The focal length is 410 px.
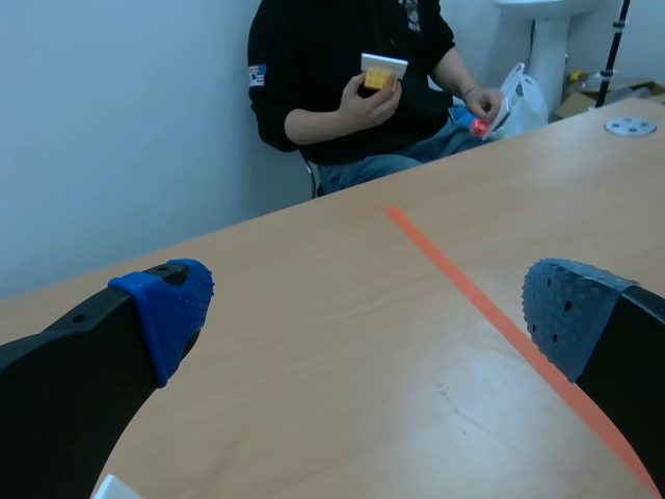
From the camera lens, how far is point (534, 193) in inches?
22.99

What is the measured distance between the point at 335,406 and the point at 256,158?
837mm

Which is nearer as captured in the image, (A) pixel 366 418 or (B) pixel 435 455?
(B) pixel 435 455

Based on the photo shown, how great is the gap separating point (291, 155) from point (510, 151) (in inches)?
24.51

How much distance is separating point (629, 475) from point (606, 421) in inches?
1.61

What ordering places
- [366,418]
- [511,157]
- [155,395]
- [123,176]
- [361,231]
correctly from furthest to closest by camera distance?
[123,176] > [511,157] > [361,231] > [155,395] > [366,418]

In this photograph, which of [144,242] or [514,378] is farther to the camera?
[144,242]

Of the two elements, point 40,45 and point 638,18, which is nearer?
point 40,45

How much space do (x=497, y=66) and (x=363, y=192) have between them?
231.7 cm

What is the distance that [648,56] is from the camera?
6.972ft

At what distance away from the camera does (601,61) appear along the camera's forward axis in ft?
7.422

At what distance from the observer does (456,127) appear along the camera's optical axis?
42.72 inches

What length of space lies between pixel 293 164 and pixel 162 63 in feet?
1.389

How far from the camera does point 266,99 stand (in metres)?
0.963

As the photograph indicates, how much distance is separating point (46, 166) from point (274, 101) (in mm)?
493

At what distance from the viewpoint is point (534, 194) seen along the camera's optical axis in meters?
0.582

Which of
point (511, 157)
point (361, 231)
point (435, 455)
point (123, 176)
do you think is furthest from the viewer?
point (123, 176)

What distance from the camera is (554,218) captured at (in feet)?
1.753

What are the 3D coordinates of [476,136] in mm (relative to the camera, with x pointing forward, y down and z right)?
(1053, -313, 363)

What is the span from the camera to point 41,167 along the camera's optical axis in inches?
30.38

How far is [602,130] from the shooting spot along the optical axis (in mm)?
704

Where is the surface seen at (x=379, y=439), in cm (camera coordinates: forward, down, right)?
(34.2, 15.3, 3.7)

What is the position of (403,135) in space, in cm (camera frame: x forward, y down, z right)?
(100.5, -30.0, 16.7)
